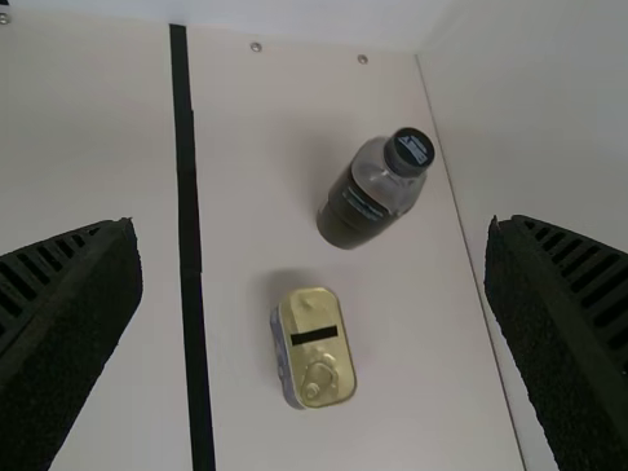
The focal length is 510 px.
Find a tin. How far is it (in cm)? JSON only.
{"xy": [315, 348], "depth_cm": 43.7}
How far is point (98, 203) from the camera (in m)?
0.463
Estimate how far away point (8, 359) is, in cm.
7.1
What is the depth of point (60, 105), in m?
0.487
